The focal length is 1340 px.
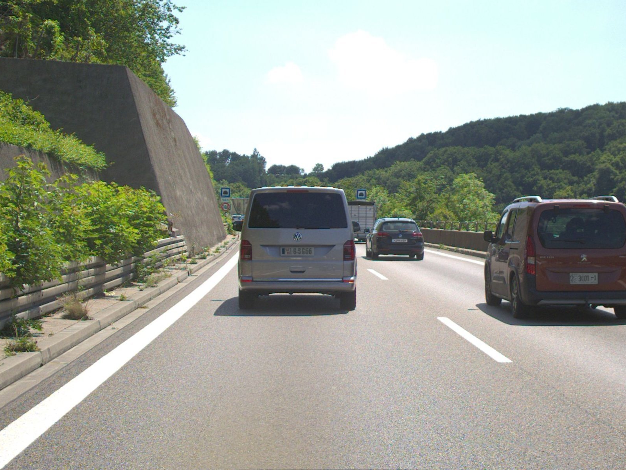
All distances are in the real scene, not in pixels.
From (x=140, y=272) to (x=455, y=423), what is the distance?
1730 centimetres

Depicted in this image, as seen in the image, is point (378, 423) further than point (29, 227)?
No

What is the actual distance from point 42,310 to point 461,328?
18.5ft

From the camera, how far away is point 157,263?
2719cm

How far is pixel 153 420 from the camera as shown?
9.98 meters

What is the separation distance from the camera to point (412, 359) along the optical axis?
14344 millimetres

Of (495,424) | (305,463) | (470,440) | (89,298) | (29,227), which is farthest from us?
(89,298)

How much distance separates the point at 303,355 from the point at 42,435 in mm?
5582

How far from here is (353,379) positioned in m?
12.5

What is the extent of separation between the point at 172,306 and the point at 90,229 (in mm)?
2590

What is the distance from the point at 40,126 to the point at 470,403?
73.9ft

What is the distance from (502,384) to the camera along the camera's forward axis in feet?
40.2

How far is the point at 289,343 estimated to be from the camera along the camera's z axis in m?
15.8

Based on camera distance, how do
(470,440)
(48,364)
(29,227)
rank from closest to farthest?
(470,440)
(48,364)
(29,227)

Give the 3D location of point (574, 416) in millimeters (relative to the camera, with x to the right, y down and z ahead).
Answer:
(2026, 1397, 10363)

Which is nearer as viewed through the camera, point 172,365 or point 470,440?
point 470,440

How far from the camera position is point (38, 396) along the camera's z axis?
11.3 metres

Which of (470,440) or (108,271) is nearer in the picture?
(470,440)

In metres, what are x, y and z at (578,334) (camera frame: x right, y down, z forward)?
(3.59, 1.34, 18.09)

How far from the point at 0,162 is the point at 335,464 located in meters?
17.0

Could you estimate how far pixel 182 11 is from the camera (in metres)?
67.3

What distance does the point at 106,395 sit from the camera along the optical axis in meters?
11.3

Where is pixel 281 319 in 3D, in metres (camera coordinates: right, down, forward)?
(-0.46, 1.22, 19.43)
